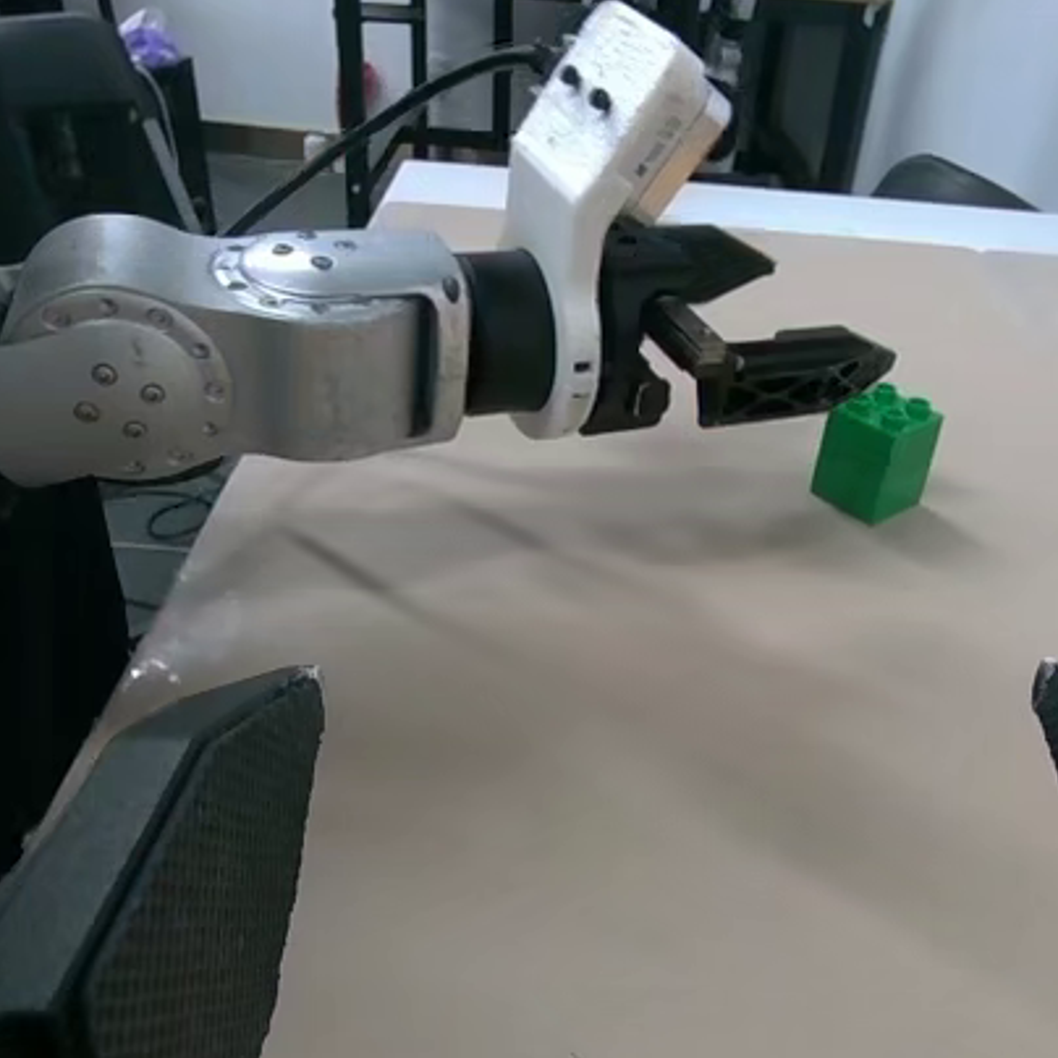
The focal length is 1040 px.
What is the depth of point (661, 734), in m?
0.280
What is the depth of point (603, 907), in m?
0.233
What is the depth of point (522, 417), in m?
0.312
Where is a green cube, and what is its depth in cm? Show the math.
Location: (878, 441)
Edge pixels: (857, 517), (894, 389)
Size in the image = sqrt((894 - 857)**2 + (517 - 389)**2) = 133 px
True size ~ 4.9 cm
Depth = focal length * true size / size in the image = 1040 * 4.9 / 133 = 38.3 cm
